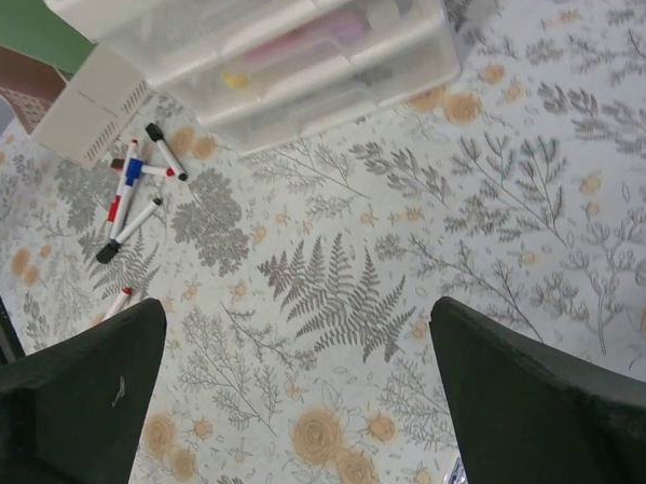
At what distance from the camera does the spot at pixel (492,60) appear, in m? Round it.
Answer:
0.41
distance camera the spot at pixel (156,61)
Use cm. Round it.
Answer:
36
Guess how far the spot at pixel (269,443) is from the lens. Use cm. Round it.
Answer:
39
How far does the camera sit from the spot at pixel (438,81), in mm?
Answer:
417
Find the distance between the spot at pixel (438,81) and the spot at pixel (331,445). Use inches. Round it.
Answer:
13
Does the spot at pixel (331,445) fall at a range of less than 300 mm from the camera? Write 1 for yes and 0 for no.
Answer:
0
